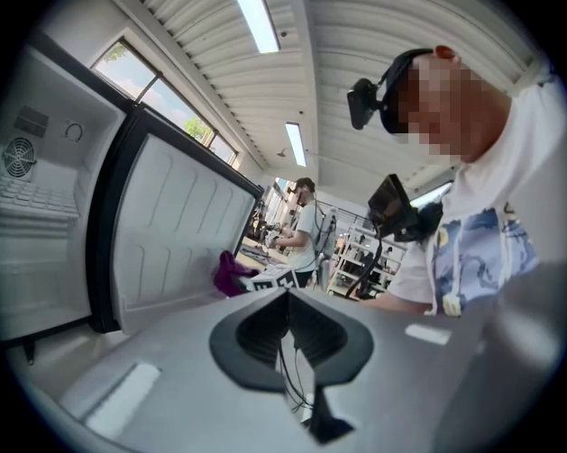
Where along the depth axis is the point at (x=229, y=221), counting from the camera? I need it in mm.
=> Approx. 363 millimetres.
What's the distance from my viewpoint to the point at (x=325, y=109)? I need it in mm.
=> Approx. 1425 millimetres.
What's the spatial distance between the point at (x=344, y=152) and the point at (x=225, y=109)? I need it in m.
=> Approx. 2.362 metres.
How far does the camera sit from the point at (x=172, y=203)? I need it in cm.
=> Approx. 20.3 centimetres.
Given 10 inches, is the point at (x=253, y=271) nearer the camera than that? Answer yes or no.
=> No.
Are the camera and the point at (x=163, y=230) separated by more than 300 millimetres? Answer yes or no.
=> No.
